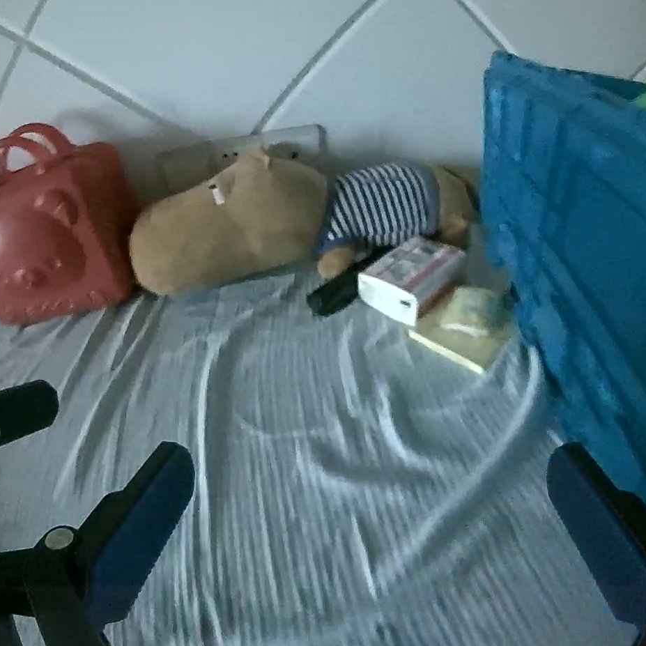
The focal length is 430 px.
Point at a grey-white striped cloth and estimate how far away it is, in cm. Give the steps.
Pixel: (381, 203)
Edge pixels: (327, 210), (438, 199)
Apparent size = √((438 - 327)² + (210 - 199)²) = 112 px
Actual size ≈ 14.8 cm
Depth = focal length · actual size / apparent size = 430 · 14.8 / 112 = 56.8 cm
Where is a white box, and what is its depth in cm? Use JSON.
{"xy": [405, 282], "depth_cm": 49.6}
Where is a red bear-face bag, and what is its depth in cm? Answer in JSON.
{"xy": [40, 235], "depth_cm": 43.6}
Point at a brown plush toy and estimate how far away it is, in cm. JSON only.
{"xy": [265, 213], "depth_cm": 49.8}
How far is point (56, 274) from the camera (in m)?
0.474
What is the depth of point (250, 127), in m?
0.572
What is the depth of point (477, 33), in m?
0.533
